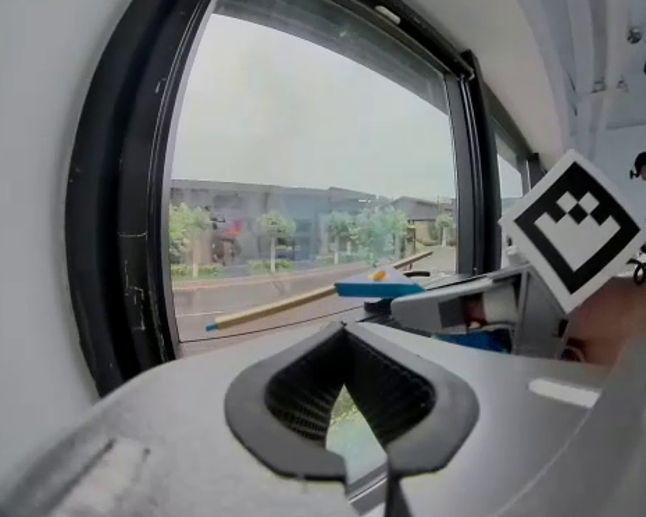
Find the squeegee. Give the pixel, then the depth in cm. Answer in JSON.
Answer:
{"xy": [379, 286], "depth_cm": 20.5}

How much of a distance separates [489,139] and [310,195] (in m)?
0.646

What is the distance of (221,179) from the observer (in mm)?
297

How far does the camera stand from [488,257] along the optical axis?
0.578m

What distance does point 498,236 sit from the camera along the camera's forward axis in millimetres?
557

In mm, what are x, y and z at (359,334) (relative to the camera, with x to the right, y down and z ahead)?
(16, 36, 97)

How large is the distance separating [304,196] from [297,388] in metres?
0.334

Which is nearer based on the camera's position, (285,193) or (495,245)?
(285,193)

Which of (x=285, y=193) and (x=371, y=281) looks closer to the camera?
(x=371, y=281)

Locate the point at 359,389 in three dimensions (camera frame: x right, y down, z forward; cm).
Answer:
(1.7, 6.5, 9.7)

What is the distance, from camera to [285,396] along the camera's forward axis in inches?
2.86

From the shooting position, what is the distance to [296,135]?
339 mm

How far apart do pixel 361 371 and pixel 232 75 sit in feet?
1.412

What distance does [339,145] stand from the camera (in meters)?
0.385

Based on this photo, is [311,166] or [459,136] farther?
[459,136]

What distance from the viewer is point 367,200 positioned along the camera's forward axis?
1.438 feet

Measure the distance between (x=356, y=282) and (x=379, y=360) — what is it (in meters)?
0.131

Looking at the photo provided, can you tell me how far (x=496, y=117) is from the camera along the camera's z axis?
76.0cm
